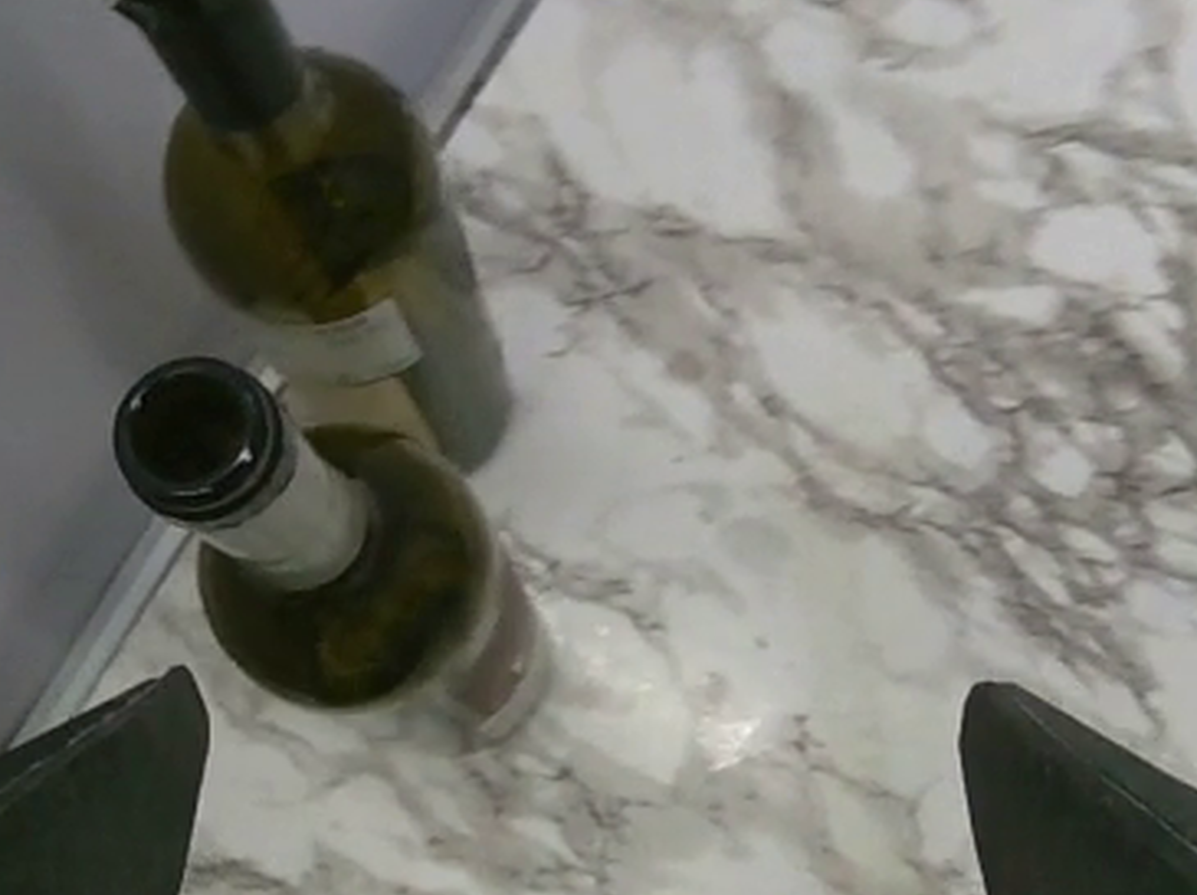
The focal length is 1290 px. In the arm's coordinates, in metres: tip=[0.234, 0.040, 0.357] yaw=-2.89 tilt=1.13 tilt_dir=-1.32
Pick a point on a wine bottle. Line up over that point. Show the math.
Wine bottle: at (306, 201)
Going straight down, the gripper lands at: (624, 829)
Offset right in the image ≈ -0.077 m
Offset up in the image ≈ 0.144 m
Image right, in the arm's axes = (cos(yaw), sin(yaw)) = (cos(-2.89), sin(-2.89)) = (-0.969, -0.249)
Image up, in the arm's axes = (-sin(yaw), cos(yaw)) = (0.249, -0.969)
Move = offset right × image right + offset up × image up = -0.077 × (-0.969, -0.249) + 0.144 × (0.249, -0.969) = (0.110, -0.120) m
Target = tip + move = (0.234, 0.040) + (0.110, -0.120) = (0.344, -0.080) m
Distance to move = √(0.110² + (-0.120)²) = 0.163 m
Lined up already (within 0.02 m)? 0.163 ≥ 0.02, so no
